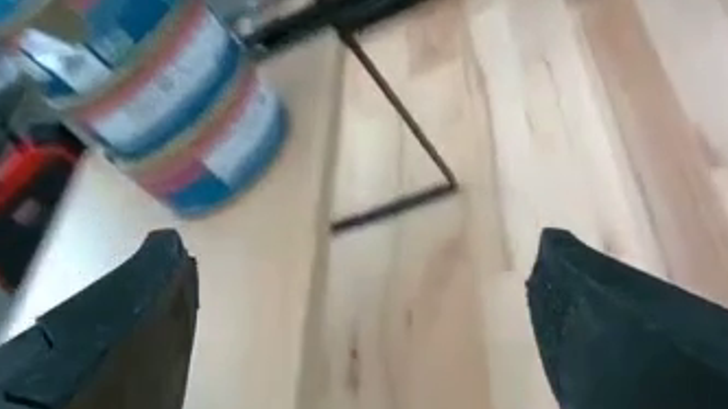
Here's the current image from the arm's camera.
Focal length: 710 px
Prompt: What is the depth value of the spot at pixel (600,248)?
[A] 39.2 cm
[B] 58.2 cm
[C] 127.7 cm
[D] 86.2 cm
Response: [A]

Prompt: I'd like the distance from the camera to the spot at pixel (213,217).
[A] 8.3 cm
[B] 16.5 cm
[C] 32.9 cm
Response: [C]

Prompt: The spot at pixel (604,12) or the spot at pixel (702,213), which one's closer?
[A] the spot at pixel (702,213)
[B] the spot at pixel (604,12)
Response: [A]

Prompt: How far is the spot at pixel (9,241) from me, looking through this camera?
[A] 112.4 cm
[B] 243.7 cm
[C] 51.8 cm
[D] 23.9 cm
Response: [B]

Prompt: How far does the camera sit from the spot at pixel (670,33)?
[A] 46.3 cm
[B] 21.6 cm
Response: [A]

Prompt: Depth to the spot at pixel (641,75), please.
[A] 26.5 cm
[B] 45.4 cm
Response: [B]

